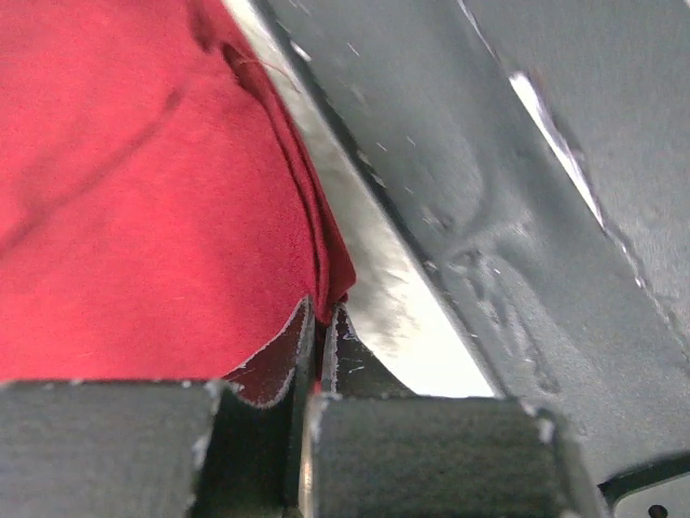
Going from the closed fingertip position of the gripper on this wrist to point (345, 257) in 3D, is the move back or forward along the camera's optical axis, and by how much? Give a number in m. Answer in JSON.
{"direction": "forward", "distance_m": 0.026}

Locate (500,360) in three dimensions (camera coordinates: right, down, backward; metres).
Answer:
(0.064, 0.040, -0.171)

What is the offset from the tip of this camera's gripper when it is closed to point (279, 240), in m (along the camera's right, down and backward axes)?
(-0.022, -0.027, -0.034)

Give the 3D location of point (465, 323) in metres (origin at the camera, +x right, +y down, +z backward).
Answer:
(0.050, 0.025, -0.173)

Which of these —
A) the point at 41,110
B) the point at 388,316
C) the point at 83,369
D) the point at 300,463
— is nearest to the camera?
the point at 300,463

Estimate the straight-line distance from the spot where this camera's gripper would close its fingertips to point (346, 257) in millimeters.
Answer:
34

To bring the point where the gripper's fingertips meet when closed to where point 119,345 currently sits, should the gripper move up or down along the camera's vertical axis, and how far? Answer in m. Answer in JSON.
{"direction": "down", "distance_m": 0.026}

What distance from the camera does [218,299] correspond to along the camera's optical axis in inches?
7.75

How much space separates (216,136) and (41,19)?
106 mm

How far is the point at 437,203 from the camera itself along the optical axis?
169 millimetres

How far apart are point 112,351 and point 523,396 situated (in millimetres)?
200

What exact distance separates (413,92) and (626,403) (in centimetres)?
14.5

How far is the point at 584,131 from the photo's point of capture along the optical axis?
15.0 centimetres

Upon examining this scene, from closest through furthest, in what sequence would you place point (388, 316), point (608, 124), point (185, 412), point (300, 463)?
point (185, 412) → point (300, 463) → point (608, 124) → point (388, 316)

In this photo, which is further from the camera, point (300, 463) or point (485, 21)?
point (485, 21)

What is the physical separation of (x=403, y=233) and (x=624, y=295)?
85 millimetres

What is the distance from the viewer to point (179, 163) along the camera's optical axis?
0.621ft

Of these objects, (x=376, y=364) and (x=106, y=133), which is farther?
(x=106, y=133)

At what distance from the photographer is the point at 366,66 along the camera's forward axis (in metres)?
0.17

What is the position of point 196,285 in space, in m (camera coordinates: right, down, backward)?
(-0.069, 0.011, -0.199)

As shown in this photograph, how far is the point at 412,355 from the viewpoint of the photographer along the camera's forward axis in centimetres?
18.1

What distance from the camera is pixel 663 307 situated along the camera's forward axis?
15.0cm

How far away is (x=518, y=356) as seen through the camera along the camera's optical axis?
16.8 centimetres

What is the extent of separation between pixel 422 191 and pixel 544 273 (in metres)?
0.06

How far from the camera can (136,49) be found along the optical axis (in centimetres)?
18.7

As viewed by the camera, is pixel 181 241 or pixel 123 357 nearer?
pixel 181 241
